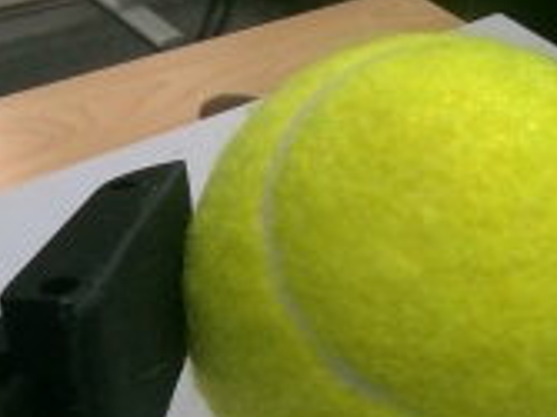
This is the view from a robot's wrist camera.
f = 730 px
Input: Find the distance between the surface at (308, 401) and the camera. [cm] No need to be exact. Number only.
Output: 9
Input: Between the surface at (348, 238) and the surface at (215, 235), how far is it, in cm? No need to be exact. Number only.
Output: 2
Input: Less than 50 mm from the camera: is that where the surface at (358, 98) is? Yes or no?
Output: no
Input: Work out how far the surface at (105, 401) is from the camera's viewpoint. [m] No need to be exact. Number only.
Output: 0.08
